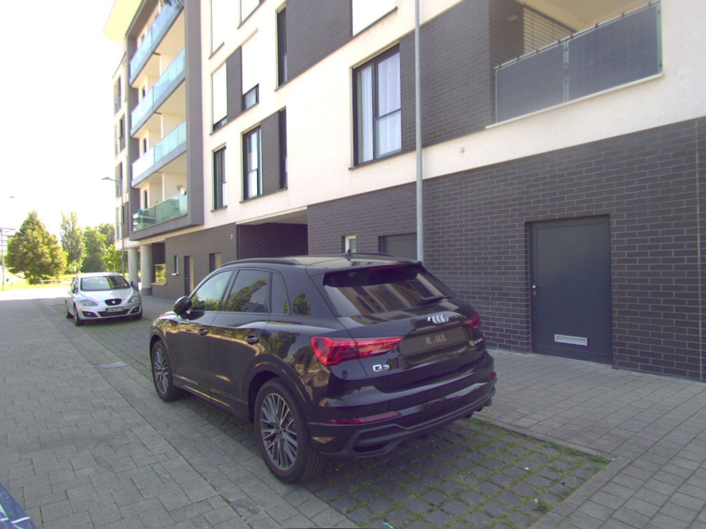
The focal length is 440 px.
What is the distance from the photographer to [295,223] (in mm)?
16142

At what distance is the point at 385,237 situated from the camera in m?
9.44

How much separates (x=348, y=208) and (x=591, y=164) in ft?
17.2

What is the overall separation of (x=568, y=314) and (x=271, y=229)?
1118cm

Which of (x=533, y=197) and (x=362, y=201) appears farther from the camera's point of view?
(x=362, y=201)

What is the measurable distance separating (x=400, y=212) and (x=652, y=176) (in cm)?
431

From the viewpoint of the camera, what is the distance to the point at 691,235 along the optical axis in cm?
531

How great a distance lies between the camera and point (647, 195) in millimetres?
5635

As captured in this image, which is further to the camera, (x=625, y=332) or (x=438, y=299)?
(x=625, y=332)

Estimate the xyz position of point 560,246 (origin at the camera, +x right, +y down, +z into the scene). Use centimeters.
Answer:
(300, -26, 655)

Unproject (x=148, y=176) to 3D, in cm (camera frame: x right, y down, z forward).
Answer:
(-1044, -434, 2193)

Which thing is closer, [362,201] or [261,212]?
[362,201]

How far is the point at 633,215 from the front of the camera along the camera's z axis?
18.9ft

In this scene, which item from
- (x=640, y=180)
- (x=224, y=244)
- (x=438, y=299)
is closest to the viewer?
(x=438, y=299)

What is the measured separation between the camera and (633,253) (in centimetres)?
579

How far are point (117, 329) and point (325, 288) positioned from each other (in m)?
10.1

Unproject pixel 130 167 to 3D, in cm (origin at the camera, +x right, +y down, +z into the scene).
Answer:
(-1289, -547, 2493)

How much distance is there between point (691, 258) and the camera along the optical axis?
528 cm

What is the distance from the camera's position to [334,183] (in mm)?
10542

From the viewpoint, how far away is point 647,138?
5.61 metres

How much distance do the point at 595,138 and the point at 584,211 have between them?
98cm

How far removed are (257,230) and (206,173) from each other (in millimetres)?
3666

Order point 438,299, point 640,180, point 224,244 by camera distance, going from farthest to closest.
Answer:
1. point 224,244
2. point 640,180
3. point 438,299
